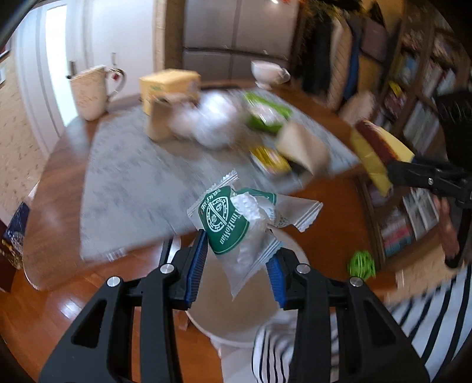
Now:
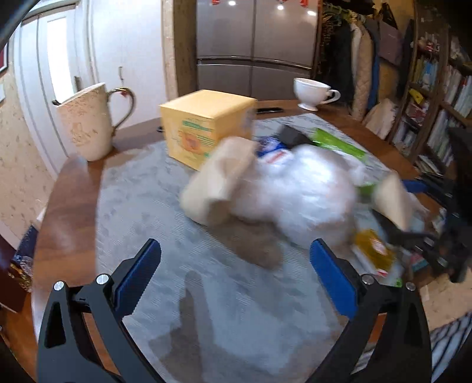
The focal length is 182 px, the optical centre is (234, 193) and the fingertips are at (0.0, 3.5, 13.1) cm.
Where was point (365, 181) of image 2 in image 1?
[276, 123]
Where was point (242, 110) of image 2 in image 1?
[188, 80]
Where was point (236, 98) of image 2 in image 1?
[186, 74]
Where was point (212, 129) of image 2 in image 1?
[166, 90]
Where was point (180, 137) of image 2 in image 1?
[149, 97]
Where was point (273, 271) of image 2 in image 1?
[188, 161]
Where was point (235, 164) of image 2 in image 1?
[168, 101]
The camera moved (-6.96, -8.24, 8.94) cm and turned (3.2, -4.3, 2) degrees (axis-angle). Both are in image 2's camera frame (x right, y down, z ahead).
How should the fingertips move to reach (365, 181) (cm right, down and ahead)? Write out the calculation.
Same point in image 1: (276, 123)
Lens distortion: too large to triangulate
Depth ≈ 16.6 cm
Right of the camera ≈ 14.8 cm
Down from the camera ≈ -1.3 cm
Offset = (right, down, depth) − fingertips = (14.8, -1.3, 16.6) − (0.0, 3.5, 13.1) = (14.8, -4.8, 3.5) cm
Would the fingertips close on that exact spot? no
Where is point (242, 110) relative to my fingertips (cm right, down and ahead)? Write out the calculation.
Same point in image 1: (188, 80)
Lens distortion: too large to triangulate
Depth ≈ 17.1 cm
Right of the camera ≈ 0.8 cm
Down from the camera ≈ -8.3 cm
Offset = (right, down, depth) − fingertips = (0.8, -8.3, 17.1) − (0.0, 3.5, 13.1) = (0.8, -11.8, 4.0) cm
Would the fingertips close on that exact spot? no
